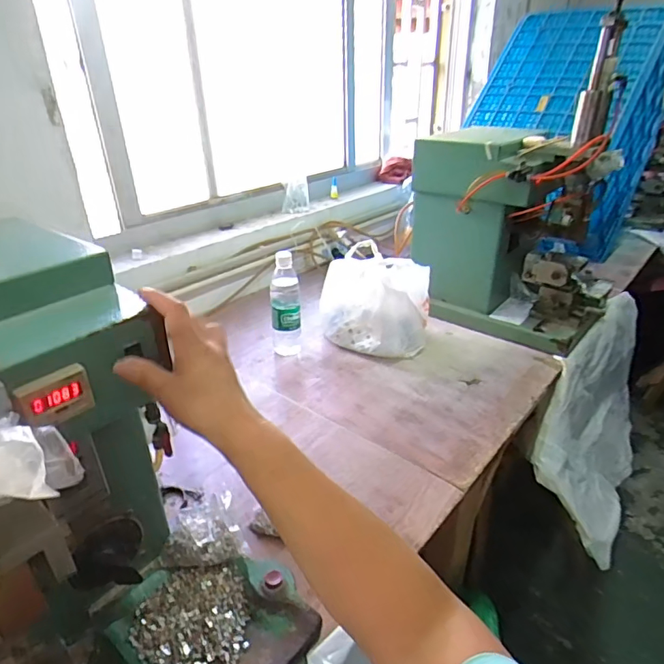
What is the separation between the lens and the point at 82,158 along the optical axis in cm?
108.6

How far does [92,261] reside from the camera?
1.417 feet

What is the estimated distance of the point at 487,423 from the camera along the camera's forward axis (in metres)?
0.891

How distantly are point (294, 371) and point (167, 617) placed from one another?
0.600 meters

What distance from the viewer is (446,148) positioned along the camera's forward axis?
1040 mm

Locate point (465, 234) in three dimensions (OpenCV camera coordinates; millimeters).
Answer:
(306, -224, 1117)

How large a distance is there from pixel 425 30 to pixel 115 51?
1.577 metres

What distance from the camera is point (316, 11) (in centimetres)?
148.8

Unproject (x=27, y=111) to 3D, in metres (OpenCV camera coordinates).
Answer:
(-0.537, -0.389, 0.862)

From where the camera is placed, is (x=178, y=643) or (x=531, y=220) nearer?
(x=178, y=643)

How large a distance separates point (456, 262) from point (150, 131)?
2.632 ft

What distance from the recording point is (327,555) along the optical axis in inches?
13.29

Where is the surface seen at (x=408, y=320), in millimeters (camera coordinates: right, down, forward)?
(172, -25, 1093)

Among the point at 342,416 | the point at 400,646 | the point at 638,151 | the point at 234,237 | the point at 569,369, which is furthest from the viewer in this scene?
the point at 638,151

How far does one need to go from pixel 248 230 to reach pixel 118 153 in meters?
0.370

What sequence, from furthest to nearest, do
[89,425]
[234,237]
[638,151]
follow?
[638,151]
[234,237]
[89,425]

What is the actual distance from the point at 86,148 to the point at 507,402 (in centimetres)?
105.2

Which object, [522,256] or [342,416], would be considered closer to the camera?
[342,416]

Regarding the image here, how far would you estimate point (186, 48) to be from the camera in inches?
46.81

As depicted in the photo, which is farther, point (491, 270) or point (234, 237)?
point (234, 237)

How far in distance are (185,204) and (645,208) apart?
1.787 meters

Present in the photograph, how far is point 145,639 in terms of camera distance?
480mm

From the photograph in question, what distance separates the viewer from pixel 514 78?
5.024 ft
